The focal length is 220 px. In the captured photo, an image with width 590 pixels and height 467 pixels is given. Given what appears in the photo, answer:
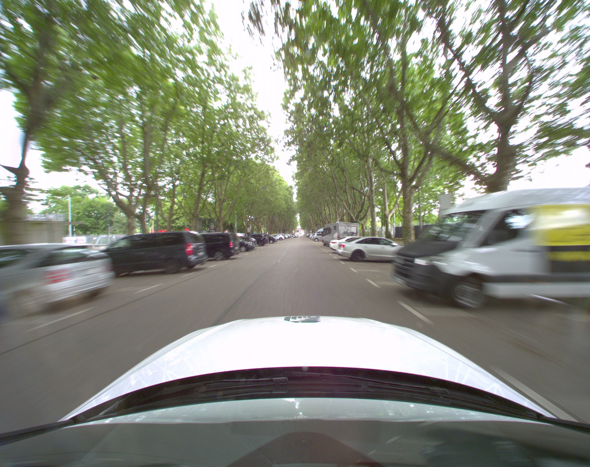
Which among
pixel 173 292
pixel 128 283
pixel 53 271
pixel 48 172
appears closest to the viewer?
pixel 53 271

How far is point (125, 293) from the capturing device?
6.47m

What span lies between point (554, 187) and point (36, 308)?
37.8ft

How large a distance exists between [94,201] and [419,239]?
3183 inches

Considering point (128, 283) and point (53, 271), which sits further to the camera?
point (128, 283)

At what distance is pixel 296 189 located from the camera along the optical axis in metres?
51.6

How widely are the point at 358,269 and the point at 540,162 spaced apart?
66.0 feet

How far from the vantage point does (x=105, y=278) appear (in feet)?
19.8

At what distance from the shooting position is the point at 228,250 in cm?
1486

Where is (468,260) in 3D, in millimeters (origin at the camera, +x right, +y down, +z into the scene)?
(3491, 569, 4554)

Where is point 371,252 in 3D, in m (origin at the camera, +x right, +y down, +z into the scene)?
(4.05, 1.11, 12.30)

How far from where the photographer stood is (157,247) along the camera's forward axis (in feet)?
32.1

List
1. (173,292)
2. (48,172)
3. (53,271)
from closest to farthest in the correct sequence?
(53,271) → (173,292) → (48,172)

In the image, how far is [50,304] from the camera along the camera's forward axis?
16.2 ft

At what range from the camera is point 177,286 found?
707cm

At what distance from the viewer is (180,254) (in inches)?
366

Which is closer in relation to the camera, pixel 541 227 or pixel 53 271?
pixel 541 227

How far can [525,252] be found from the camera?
4.58 m

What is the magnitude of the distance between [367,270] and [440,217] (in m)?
3.57

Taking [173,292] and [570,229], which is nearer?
[570,229]

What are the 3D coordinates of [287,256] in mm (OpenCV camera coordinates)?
(-799, 1680, 15649)

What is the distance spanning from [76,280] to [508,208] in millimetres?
9893

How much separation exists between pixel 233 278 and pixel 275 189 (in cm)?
3569
